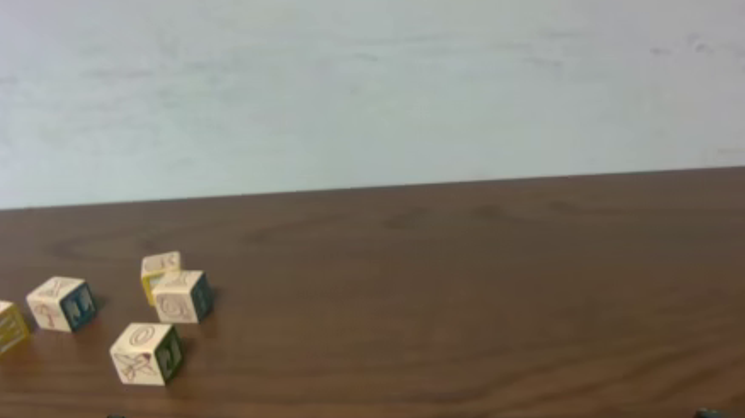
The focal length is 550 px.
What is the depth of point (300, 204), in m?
0.590
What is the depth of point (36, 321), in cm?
42.3
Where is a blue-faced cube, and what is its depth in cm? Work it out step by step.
Pixel: (62, 303)
Endpoints: (50, 279), (75, 329)
Size in pixels = √((75 - 50)² + (329 - 279)²) = 56 px
Actual size ≈ 4.3 cm
Distance from the camera = focal length · actual size / size in pixels = 550 · 4.3 / 56 = 42.2 cm
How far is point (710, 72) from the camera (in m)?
0.559
